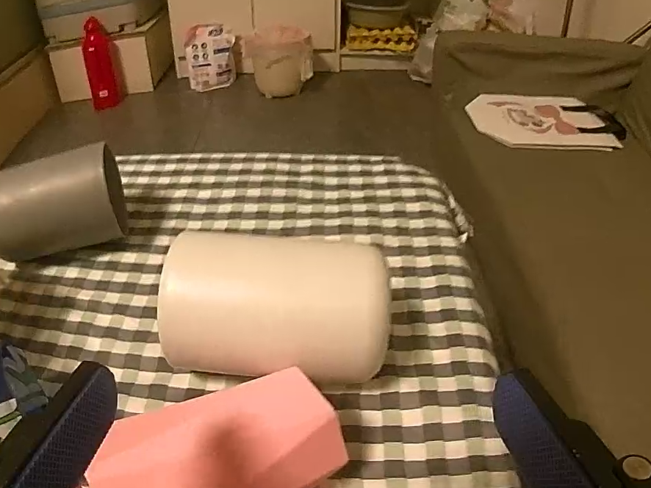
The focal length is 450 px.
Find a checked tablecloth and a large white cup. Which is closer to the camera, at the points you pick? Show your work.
Checked tablecloth: at (293, 183), depth ≈ 36.3 cm
Large white cup: at (275, 309), depth ≈ 18.9 cm
Compare the depths: 18.9 < 36.3
Answer: large white cup
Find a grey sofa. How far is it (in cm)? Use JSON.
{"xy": [577, 257], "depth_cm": 57.5}
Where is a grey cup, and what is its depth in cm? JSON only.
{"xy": [54, 209], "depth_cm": 26.6}
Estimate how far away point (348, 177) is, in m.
0.367
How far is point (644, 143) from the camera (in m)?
0.809
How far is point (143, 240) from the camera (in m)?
0.314
